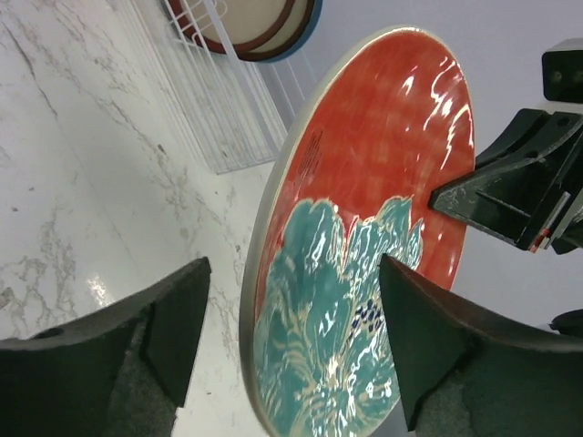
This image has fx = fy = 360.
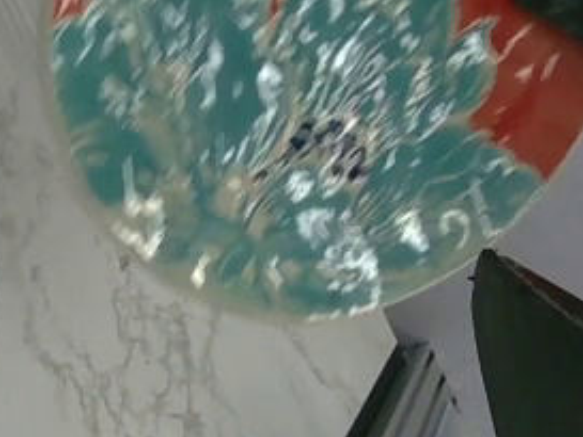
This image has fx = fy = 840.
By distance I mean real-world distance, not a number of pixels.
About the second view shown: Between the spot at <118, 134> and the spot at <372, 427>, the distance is 566 millimetres.
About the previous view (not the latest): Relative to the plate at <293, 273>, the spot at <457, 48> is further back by 554 millimetres.
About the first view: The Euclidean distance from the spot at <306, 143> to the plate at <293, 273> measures 52 millimetres.
